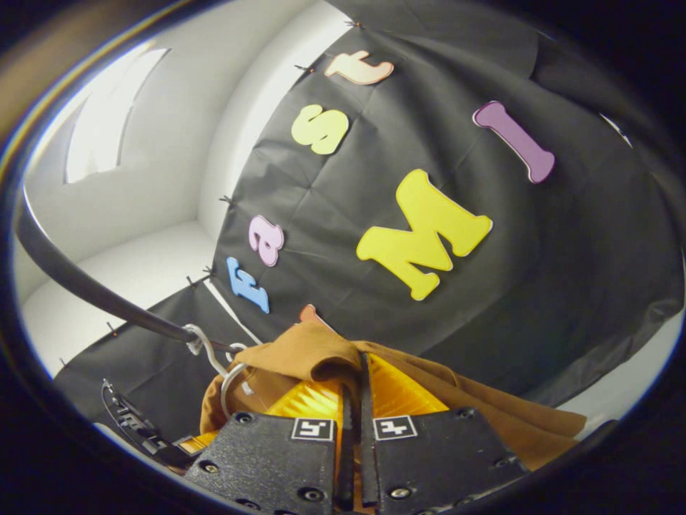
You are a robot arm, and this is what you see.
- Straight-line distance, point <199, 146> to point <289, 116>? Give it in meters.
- 1.395 metres
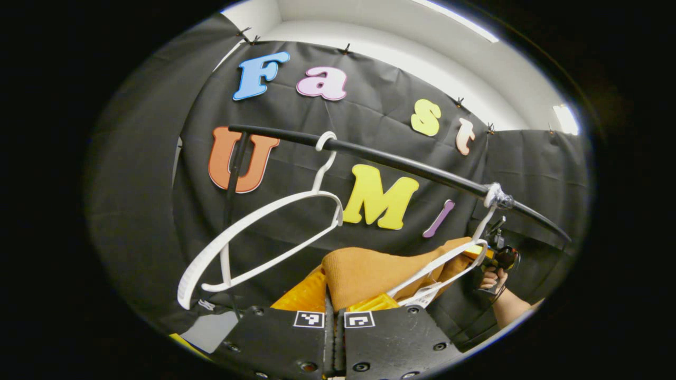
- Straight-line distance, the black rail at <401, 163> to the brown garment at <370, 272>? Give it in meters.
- 0.134 metres
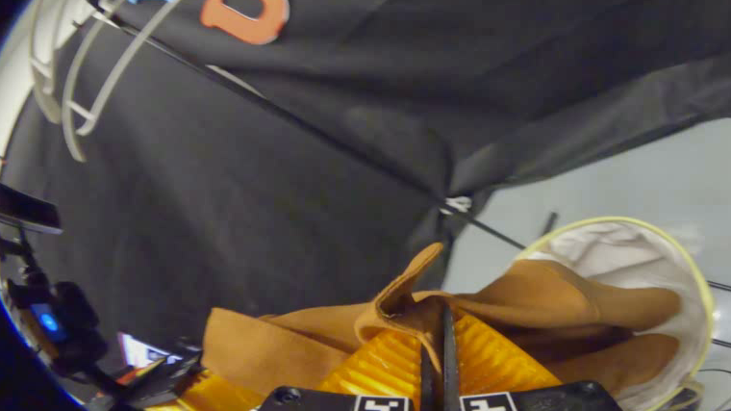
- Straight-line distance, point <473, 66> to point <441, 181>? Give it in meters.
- 0.551 metres
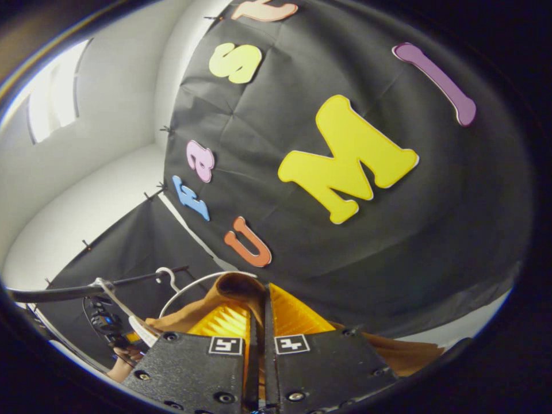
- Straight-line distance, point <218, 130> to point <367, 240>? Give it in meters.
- 0.697 metres
